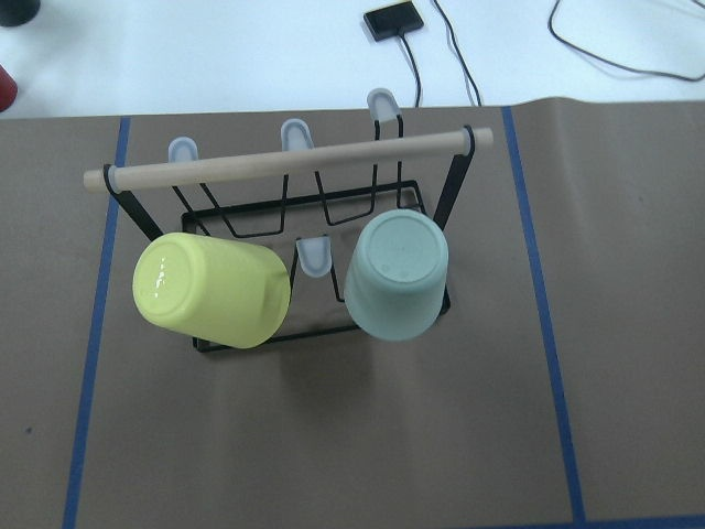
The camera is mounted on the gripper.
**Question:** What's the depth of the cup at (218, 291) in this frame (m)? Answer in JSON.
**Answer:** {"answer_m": 0.307}

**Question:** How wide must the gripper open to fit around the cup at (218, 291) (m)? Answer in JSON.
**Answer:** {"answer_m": 0.064}

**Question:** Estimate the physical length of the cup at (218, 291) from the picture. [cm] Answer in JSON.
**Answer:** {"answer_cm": 10.3}

